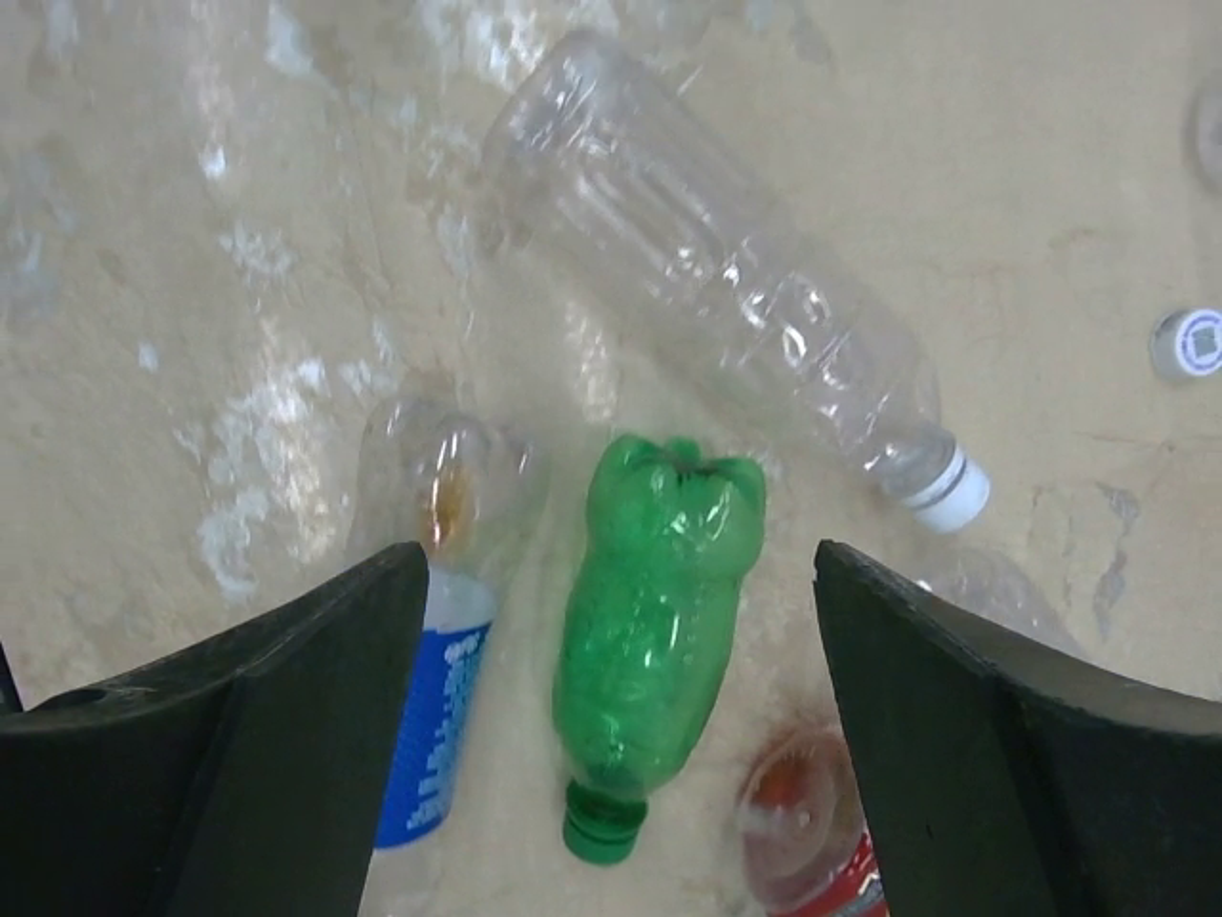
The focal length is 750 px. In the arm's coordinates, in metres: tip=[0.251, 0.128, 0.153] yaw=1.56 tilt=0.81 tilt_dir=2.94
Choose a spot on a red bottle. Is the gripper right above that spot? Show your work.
Red bottle: pixel (812, 831)
Spot straight below the gripper: (550, 485)
Offset right in the image ≈ 0.088 m
Offset up in the image ≈ -0.121 m
Image right, in the arm's axes = (cos(yaw), sin(yaw)) = (cos(1.56), sin(1.56)) = (0.011, 1.000)
Image up, in the arm's axes = (-sin(yaw), cos(yaw)) = (-1.000, 0.011)
Move = offset right × image right + offset up × image up = 0.088 × (0.011, 1.000) + (-0.121) × (-1.000, 0.011) = (0.122, 0.087) m
Target = tip + move = (0.251, 0.128) + (0.122, 0.087) = (0.373, 0.215) m
Distance to move = √(0.122² + 0.087²) = 0.150 m
Lined up (within 0.02 m)? 0.150 ≥ 0.02, so no
